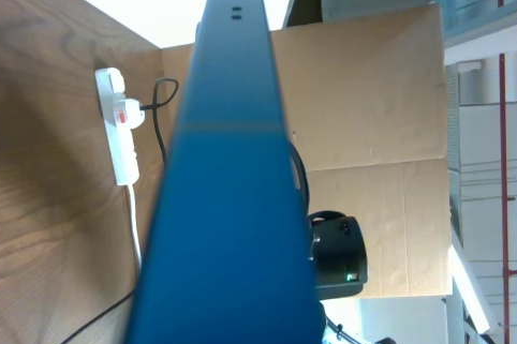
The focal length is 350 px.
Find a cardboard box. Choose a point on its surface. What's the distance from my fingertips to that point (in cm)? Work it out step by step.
Where the fingertips would meet: at (223, 289), depth ≈ 9.5 cm
Cardboard box: at (360, 64), depth ≈ 92.8 cm
Ahead = object depth - fingertip depth = 92.8 - 9.5 = 83.3 cm
Right of the fingertips ≈ 35.9 cm
Down from the fingertips ≈ -30.6 cm
Total distance = sqrt(ahead^2 + right^2 + down^2) = sqrt(83.3^2 + 35.9^2 + (-30.6)^2) = 95.7 cm
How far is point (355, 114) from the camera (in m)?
0.952
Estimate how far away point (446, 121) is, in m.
0.919
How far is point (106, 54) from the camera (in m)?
0.642
